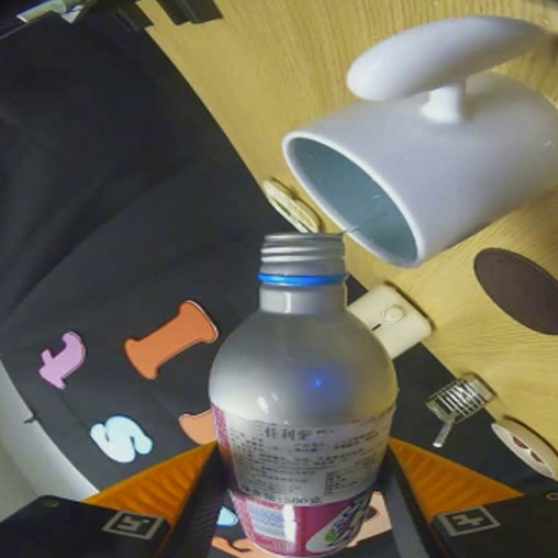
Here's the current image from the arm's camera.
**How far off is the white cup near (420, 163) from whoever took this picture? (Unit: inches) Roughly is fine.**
Around 3 inches.

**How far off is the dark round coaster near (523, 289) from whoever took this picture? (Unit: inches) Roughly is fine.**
Around 8 inches.

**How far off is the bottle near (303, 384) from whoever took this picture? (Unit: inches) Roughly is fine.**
Around 4 inches.

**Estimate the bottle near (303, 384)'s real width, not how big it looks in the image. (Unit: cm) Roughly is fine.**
Looks like 6 centimeters.

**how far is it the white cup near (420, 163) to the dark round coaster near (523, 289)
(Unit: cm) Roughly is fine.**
approx 19 centimeters

